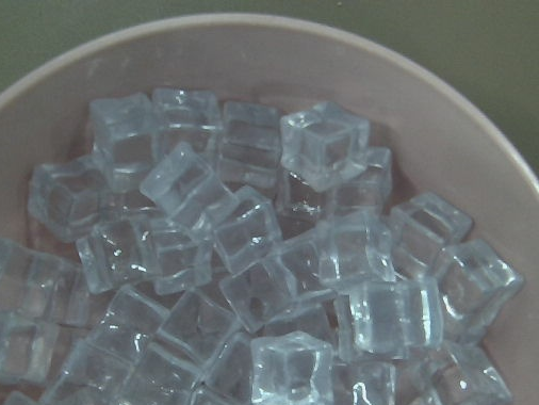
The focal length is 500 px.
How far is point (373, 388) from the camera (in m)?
0.174
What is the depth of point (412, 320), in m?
0.171
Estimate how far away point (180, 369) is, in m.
0.180
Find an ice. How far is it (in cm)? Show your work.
Pixel: (293, 362)
Opposite edges: (254, 376), (330, 374)
Apparent size = √((330 - 254)² + (376 - 374)²) = 76 px
True size ≈ 2.7 cm
Depth = focal length × true size / apparent size = 500 × 2.7 / 76 = 17.8 cm
